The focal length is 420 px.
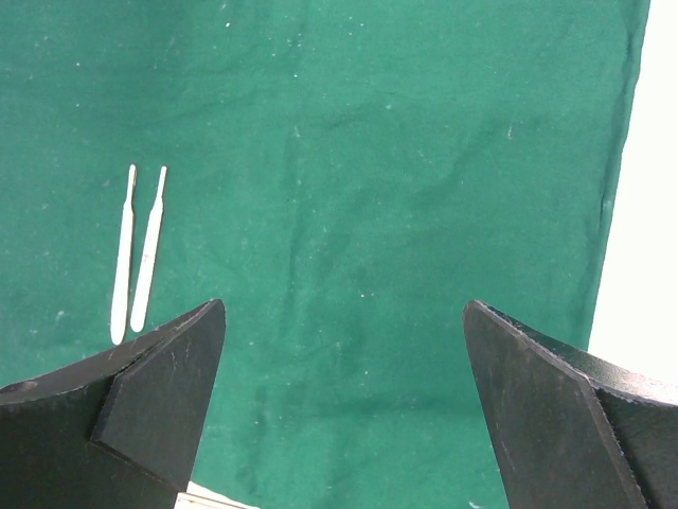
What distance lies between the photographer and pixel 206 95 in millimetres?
279

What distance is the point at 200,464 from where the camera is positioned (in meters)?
0.311

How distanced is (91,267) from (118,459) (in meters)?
0.285

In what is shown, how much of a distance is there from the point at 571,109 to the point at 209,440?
0.322 m

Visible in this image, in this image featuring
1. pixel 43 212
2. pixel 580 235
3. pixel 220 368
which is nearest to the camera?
pixel 580 235

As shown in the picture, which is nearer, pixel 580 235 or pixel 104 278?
pixel 580 235

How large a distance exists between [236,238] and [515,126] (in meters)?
0.188

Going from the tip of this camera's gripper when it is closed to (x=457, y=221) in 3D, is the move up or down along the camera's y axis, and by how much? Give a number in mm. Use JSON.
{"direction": "up", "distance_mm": 42}

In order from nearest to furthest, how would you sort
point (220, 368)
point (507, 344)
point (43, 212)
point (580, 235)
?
point (507, 344)
point (580, 235)
point (220, 368)
point (43, 212)

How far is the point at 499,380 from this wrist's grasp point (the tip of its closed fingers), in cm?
5.7

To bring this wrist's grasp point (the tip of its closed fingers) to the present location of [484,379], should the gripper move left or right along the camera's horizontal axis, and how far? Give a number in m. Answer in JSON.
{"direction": "right", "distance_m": 0.044}

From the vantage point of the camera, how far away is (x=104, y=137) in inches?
11.94

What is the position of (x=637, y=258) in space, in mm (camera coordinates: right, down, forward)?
(158, -2, 224)

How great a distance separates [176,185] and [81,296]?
12.5 cm

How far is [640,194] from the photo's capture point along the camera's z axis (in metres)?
0.221

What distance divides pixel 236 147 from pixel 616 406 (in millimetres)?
261

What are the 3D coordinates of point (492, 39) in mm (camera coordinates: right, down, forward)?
(81, -124, 231)

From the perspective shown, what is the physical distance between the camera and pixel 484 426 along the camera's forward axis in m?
0.255

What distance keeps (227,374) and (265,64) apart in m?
0.213

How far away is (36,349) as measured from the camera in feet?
1.123

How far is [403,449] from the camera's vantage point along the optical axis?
0.270 meters

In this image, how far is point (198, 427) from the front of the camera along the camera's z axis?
0.404 feet

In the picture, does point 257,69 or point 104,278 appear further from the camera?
point 104,278

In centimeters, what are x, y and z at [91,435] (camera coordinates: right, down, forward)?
(-4.5, 3.1, 7.2)

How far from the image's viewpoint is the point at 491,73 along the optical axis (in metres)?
0.233

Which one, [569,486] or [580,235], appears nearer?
[569,486]

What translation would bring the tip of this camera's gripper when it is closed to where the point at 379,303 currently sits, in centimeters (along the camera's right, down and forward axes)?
(2.2, 0.9, 11.5)
